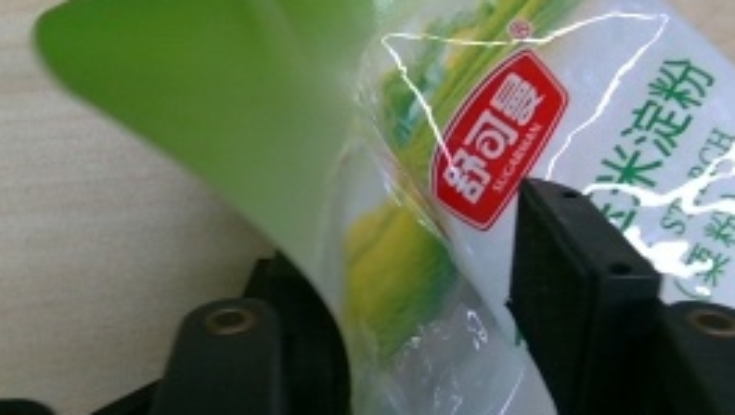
how far away is the surface at (x=137, y=151) from the camera in this shot
Report lengths in cm. Round it. Return JSON. -> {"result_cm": 13}
What depth would a depth sensor at the camera report for the surface at (x=691, y=288), in cm? Round it. Return JSON. -> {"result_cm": 11}
please estimate depth for the red label at (x=499, y=143)
Report lengths in cm. Round it. Return JSON. -> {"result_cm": 12}
Kindly provide the distance between the red label at (x=499, y=143) and the surface at (x=675, y=174). Report lengths in cm. Round it. Return JSON. -> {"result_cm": 4}
